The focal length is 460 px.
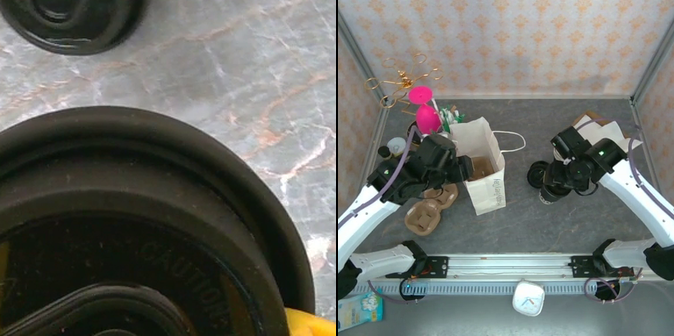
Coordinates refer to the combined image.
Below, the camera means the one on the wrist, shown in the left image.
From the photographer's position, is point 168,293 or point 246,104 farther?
point 246,104

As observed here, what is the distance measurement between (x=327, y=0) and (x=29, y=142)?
0.24 metres

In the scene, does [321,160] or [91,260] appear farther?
[321,160]

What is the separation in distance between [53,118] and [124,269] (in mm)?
30

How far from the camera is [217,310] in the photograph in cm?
8.1

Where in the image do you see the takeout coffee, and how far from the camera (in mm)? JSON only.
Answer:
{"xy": [99, 285], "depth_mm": 78}

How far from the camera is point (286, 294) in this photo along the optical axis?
0.10m

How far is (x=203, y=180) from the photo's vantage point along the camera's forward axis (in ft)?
0.28

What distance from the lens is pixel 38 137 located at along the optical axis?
82mm

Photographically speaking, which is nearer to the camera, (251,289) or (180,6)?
(251,289)

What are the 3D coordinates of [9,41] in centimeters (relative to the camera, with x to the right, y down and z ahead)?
(-10.3, -8.3, 28.4)

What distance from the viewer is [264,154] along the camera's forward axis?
0.951 feet

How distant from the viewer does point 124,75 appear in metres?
0.28

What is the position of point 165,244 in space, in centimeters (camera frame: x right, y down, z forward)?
(-0.1, 1.3, 7.8)

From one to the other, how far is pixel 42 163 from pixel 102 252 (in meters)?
0.02

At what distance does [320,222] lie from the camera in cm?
29.7

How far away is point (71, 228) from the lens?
2.96 inches

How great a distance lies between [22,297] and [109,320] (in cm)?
1.6
